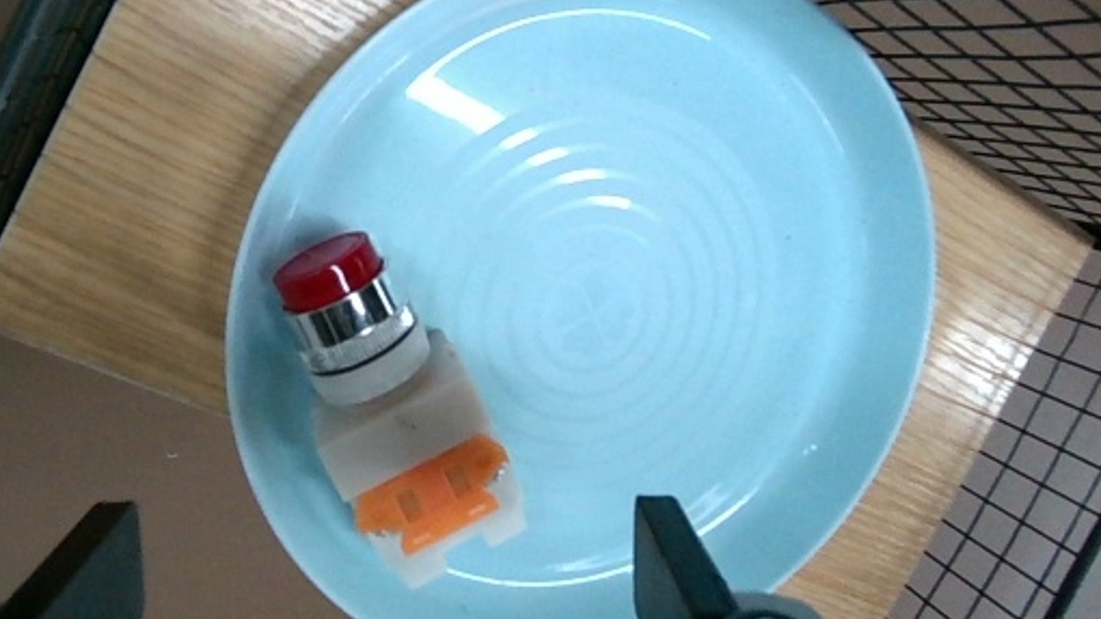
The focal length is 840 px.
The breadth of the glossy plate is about 18 centimeters.
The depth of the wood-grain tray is 19 centimeters.
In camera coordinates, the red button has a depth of 18 centimeters.
